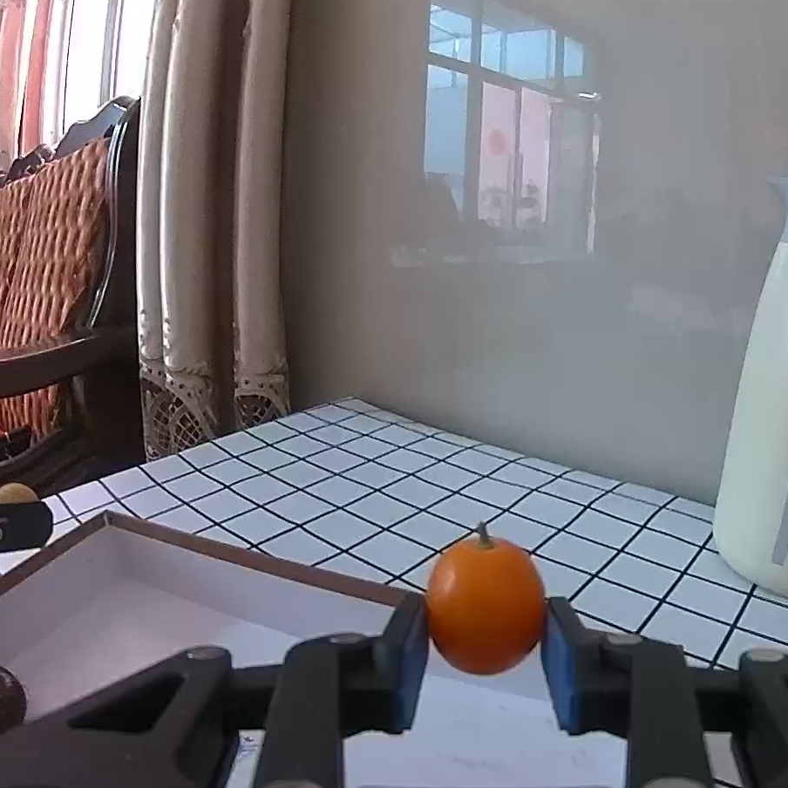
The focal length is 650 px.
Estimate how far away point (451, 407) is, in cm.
66.1
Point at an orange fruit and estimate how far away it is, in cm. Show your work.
Location: (484, 598)
Edges: (446, 550), (523, 658)
Size in pixels = sqrt((523 - 446)^2 + (658 - 550)^2) = 133 px
Actual size: about 3.0 cm
Depth = focal length * actual size / size in pixels = 650 * 3.0 / 133 = 14.7 cm
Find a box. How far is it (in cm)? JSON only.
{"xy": [120, 594], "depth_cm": 34.3}
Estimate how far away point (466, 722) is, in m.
0.281
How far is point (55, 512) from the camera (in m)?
0.430
